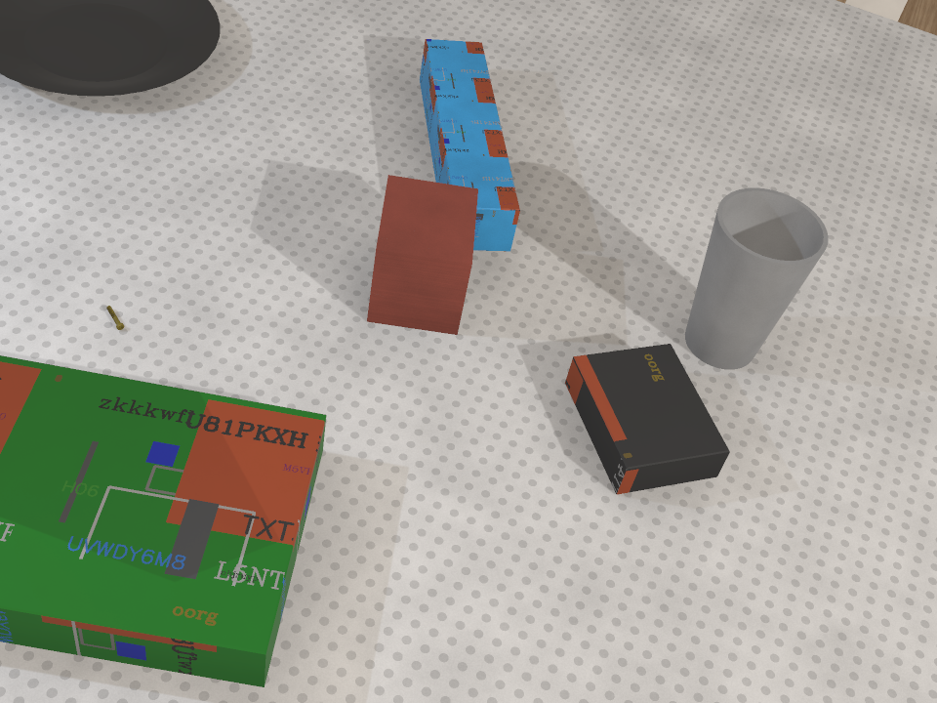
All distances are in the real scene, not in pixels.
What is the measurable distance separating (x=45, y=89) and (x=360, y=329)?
0.31m

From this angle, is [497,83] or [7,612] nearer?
[7,612]

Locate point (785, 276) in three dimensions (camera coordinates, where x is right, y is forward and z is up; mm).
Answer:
(193, 723, 46)

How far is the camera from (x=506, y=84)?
98.6cm

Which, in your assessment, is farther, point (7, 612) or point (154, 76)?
point (154, 76)

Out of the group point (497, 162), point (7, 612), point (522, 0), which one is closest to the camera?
point (7, 612)

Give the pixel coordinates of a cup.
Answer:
(749,278)

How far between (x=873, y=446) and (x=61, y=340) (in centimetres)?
51.9

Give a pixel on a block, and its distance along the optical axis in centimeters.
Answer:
(423, 255), 73.4 centimeters

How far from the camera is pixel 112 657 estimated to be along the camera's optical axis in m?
0.59

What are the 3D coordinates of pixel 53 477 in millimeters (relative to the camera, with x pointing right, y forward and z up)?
(-217, 619, -66)

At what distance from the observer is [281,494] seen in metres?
0.63

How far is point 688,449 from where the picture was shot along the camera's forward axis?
710 millimetres

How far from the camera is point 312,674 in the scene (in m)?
0.60

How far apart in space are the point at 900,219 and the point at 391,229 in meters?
0.44

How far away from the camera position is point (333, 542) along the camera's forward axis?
2.167 ft

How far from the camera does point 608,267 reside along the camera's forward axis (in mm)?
851

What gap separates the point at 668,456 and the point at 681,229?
24.6cm

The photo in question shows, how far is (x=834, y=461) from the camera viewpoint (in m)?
0.76
